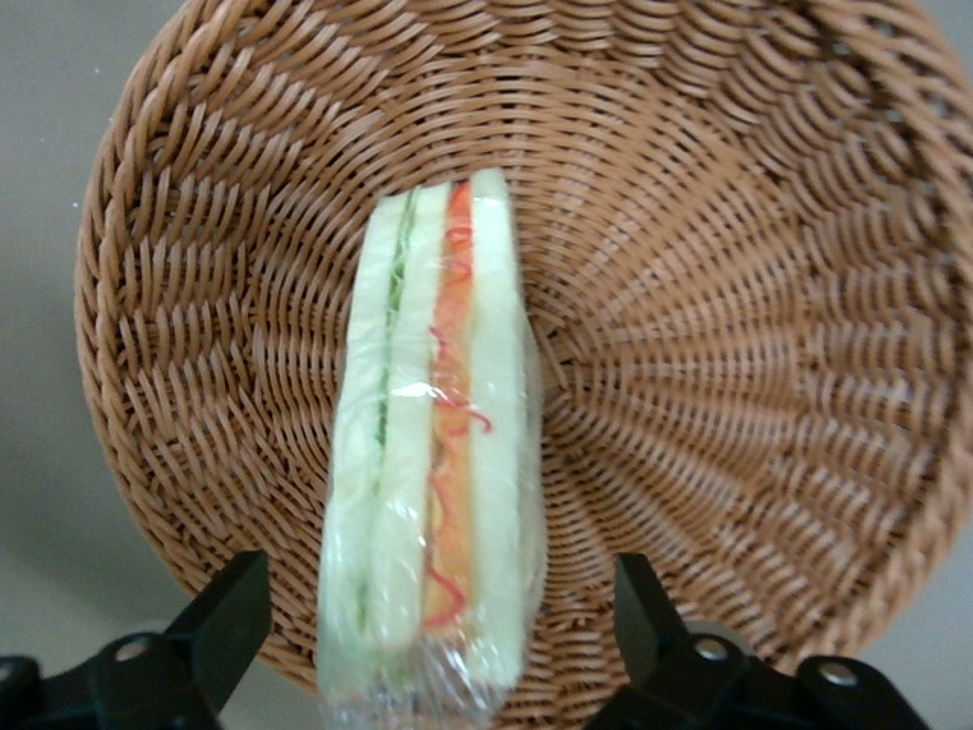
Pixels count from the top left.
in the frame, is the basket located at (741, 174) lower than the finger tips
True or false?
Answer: False
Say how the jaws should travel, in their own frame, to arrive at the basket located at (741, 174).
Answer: Right by 98 mm; up by 112 mm; forward by 55 mm
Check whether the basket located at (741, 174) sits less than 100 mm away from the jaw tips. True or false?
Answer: False
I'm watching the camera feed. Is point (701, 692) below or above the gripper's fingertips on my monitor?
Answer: Below
